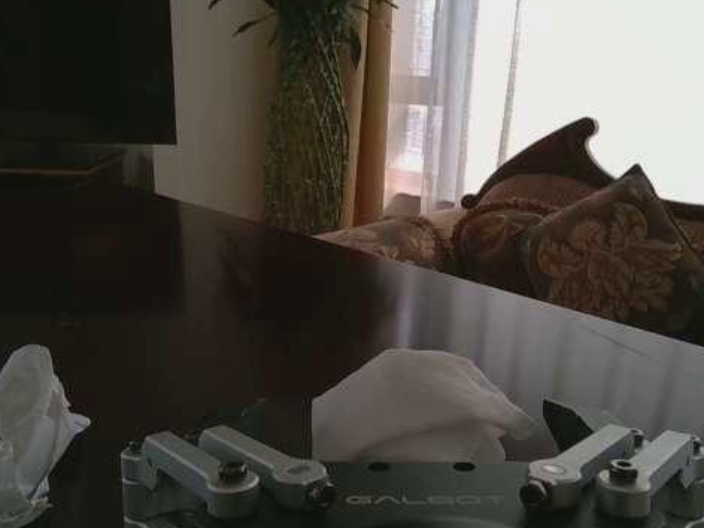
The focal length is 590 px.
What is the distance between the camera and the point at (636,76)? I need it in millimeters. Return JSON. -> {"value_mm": 1953}
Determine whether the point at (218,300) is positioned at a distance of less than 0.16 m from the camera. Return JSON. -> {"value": false}
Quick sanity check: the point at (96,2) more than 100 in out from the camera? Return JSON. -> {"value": false}
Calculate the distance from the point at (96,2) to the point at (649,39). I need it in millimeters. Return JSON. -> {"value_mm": 1907}
